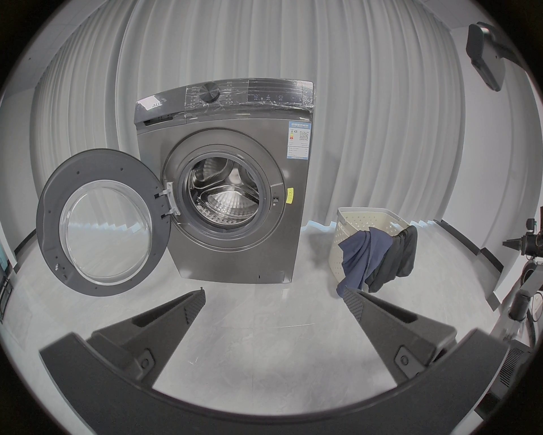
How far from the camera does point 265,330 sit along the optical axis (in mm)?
515

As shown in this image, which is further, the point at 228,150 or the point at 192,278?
the point at 192,278

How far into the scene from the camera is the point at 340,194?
111.2cm

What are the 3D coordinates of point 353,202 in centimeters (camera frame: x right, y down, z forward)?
(66.5, -11.7, 109.8)

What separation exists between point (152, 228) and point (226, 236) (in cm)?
27.7

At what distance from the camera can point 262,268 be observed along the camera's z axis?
25.60 inches

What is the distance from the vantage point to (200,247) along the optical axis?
1.919ft

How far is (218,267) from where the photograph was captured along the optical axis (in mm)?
646

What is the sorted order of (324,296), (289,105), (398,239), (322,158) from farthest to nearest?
1. (322,158)
2. (324,296)
3. (398,239)
4. (289,105)

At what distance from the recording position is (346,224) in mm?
632

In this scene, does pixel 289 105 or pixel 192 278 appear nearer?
pixel 289 105

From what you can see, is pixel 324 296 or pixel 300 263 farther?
pixel 300 263

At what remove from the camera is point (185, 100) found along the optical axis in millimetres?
323

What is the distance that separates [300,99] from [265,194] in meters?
0.31

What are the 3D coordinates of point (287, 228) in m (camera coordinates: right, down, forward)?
(0.061, 0.045, 0.552)

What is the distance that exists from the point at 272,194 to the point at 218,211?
15.85 inches

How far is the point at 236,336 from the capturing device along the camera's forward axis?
48.4 cm

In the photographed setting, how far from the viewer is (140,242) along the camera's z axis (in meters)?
0.35

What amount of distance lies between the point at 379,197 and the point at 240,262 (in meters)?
1.26

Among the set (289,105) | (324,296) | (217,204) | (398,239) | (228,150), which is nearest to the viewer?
(289,105)

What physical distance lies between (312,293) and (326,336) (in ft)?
0.73

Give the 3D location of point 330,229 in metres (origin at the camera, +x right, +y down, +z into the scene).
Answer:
(0.502, 0.104, 1.210)

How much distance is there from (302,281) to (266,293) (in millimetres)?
204
